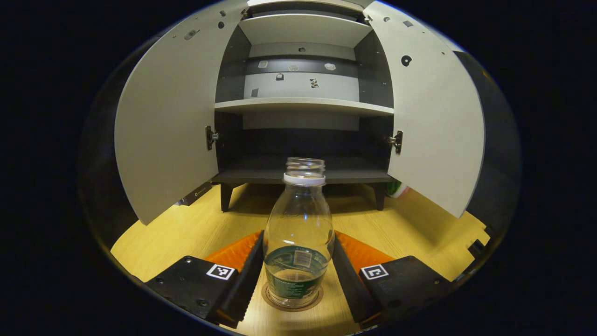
Q1. Which would the camera see as farther away: pixel column 285, row 238 or pixel column 199, row 153?
A1. Pixel column 199, row 153

Q2. What's the distance from my viewpoint to pixel column 194, row 232 (millimetres)?
A2. 277 millimeters

Q3. Depth comparison between pixel column 285, row 233 and pixel column 213, row 262: which is farther?
A3. Pixel column 285, row 233

Q4. What depth would a depth sensor at the camera report for pixel column 360, row 180 (millimetres)?
A4. 333 millimeters

Q5. What distance is pixel column 378, row 258 from the camera at (millimetres)?
A5. 82 millimeters

Q6. Based on this photo, what's the distance between pixel column 213, row 262 and pixel column 360, row 180 (millimetres)?
A6. 338 millimeters

